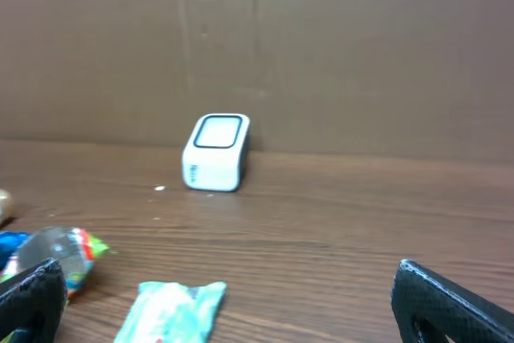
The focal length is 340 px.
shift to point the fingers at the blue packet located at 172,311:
46 mm left and 166 mm down
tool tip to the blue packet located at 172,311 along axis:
130 mm
